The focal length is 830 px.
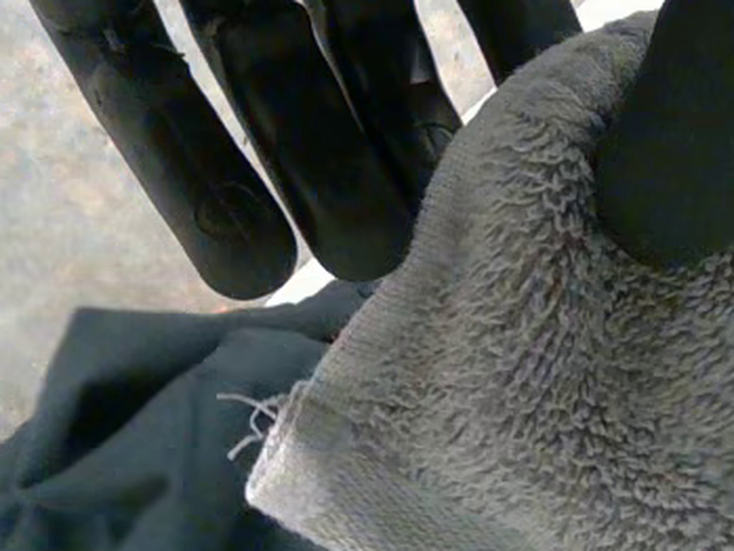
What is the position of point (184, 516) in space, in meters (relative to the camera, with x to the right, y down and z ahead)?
(-0.048, 0.065, 0.226)

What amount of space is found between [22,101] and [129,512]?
400 mm

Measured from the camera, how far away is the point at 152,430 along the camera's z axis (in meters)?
0.234

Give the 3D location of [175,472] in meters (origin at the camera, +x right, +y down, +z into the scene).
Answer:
(-0.051, 0.053, 0.229)

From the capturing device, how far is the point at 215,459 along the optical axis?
0.772ft

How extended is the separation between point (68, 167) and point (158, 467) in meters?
0.398

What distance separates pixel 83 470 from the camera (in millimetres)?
232

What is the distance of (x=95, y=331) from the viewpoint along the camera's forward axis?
0.968ft

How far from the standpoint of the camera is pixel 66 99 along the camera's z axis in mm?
565

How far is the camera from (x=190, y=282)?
24.68 inches

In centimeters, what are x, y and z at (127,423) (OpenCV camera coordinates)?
(-6.6, 4.1, 23.7)

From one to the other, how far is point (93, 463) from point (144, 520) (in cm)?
2.1

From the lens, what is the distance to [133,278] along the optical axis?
61.4 cm

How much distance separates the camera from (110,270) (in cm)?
60.8

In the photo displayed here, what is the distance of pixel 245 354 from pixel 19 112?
0.366m

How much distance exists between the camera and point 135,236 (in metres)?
0.606

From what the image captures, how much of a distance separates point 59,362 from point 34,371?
1.186 ft

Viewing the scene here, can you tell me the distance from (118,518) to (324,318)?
114 mm
